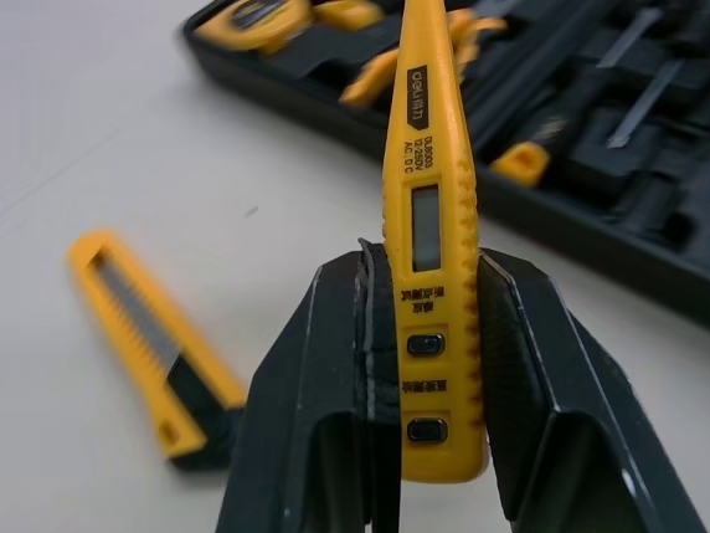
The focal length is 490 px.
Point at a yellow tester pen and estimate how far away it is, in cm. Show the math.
Location: (427, 236)
Endpoints: (386, 243), (477, 239)
Size in pixels = sqrt((477 - 386)^2 + (243 - 239)^2) = 91 px
Real size: about 1.6 cm
Depth = focal length * real size / size in pixels = 490 * 1.6 / 91 = 8.6 cm
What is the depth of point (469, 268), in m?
0.083
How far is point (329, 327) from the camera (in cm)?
6.5
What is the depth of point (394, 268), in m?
0.085
